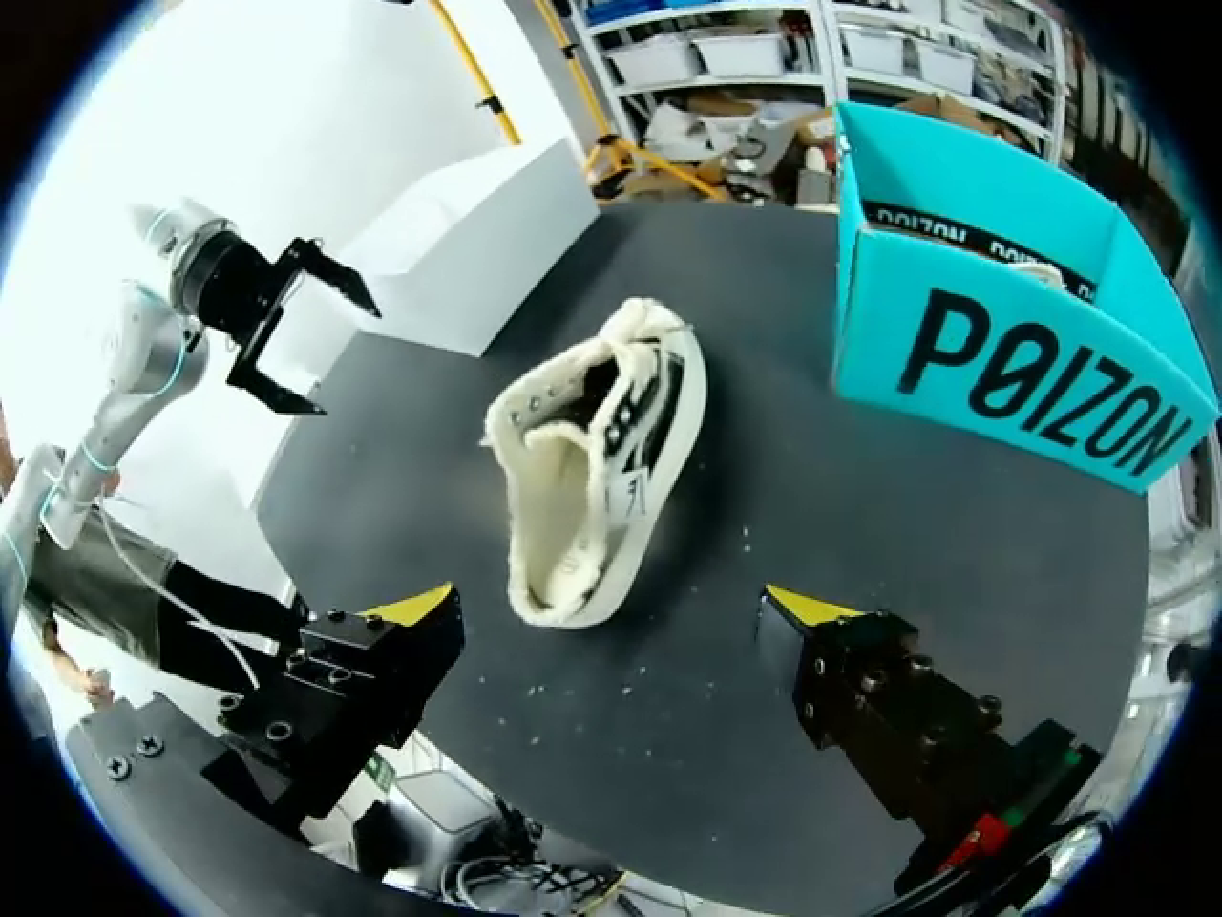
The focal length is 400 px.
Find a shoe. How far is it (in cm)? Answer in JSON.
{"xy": [592, 434], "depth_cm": 21.3}
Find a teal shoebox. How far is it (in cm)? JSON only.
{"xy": [948, 325], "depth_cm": 16.8}
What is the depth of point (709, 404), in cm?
31.7
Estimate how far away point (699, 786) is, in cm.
19.0
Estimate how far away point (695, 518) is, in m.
0.278
